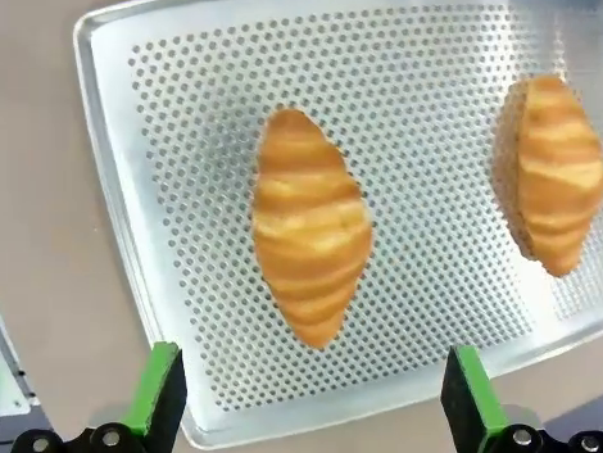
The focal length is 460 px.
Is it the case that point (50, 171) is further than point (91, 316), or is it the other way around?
point (91, 316)

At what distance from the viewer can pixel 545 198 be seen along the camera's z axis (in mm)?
274

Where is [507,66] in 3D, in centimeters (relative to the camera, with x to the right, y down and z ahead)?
(14.0, -10.9, 28.2)

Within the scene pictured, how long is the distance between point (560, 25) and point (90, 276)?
1.218 ft

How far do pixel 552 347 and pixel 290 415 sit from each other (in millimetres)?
229

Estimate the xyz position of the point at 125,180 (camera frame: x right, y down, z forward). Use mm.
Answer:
(-107, -28, 268)

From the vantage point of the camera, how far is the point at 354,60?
26.9 cm

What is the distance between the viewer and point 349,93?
272 millimetres

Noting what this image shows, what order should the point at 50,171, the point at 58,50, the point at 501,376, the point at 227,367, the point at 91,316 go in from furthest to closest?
the point at 501,376, the point at 227,367, the point at 91,316, the point at 50,171, the point at 58,50

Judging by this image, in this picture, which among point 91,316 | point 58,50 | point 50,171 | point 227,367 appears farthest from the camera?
point 227,367

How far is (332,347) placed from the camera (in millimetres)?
323

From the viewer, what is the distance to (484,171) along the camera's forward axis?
30.1 cm

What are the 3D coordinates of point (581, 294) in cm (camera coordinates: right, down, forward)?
(24.2, 6.0, 34.9)

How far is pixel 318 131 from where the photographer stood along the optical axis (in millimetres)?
255

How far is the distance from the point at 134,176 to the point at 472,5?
241 millimetres

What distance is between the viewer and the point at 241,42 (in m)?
0.26

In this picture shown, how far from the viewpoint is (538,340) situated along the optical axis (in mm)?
354

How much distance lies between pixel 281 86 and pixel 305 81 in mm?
15

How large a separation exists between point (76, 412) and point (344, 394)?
0.21 metres

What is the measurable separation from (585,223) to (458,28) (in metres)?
0.16

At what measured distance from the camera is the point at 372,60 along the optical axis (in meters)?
0.27

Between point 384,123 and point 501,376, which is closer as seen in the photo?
point 384,123

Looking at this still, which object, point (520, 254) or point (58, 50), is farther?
point (520, 254)
